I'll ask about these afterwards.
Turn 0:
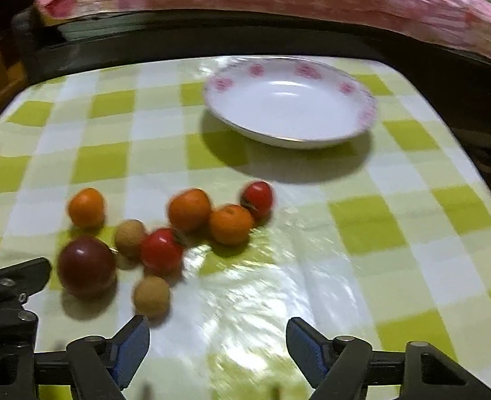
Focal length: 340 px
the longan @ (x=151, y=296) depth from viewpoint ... 19.0 cm
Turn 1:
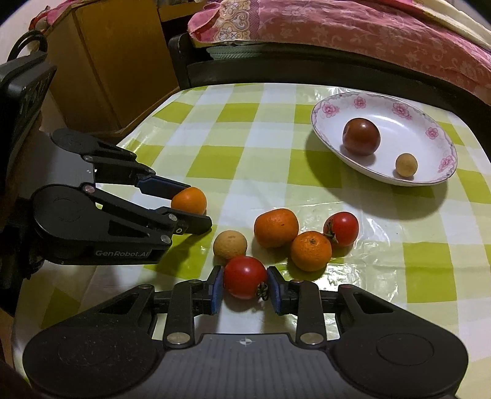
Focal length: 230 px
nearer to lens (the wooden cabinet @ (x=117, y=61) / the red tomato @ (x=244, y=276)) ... The red tomato
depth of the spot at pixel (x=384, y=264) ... 15.5 cm
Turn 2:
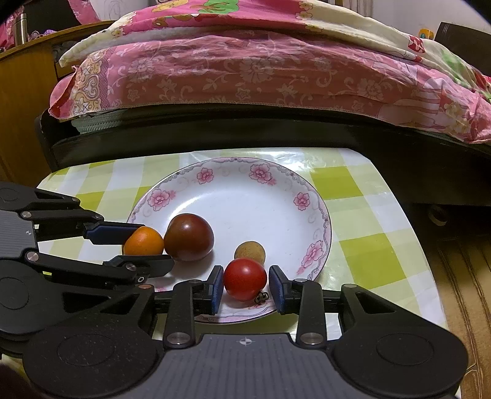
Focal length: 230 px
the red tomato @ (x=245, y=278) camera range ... 13.7 cm
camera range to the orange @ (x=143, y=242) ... 15.7 cm
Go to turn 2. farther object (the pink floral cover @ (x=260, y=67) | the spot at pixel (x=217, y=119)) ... The spot at pixel (x=217, y=119)
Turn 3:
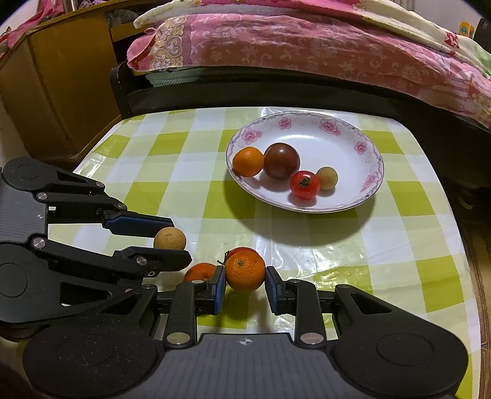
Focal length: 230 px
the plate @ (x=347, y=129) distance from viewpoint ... 26.7 cm
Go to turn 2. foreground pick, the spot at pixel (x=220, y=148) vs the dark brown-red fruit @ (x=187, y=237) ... The dark brown-red fruit @ (x=187, y=237)
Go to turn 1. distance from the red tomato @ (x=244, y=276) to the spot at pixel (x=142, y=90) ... 82.7 cm
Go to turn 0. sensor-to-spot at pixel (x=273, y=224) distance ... 25.6 cm
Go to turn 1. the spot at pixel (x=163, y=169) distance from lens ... 25.7 cm
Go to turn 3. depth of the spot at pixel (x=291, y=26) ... 26.5 cm
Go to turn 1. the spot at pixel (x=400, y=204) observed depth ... 18.3 cm
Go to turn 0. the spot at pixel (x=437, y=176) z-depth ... 30.0 cm
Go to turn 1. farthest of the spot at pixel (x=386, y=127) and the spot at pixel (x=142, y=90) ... The spot at pixel (x=142, y=90)
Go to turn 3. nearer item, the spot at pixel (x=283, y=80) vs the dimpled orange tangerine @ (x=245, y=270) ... The dimpled orange tangerine @ (x=245, y=270)
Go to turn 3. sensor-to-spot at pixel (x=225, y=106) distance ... 37.2 cm
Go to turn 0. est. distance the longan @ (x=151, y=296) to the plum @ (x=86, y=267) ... 4.5 cm
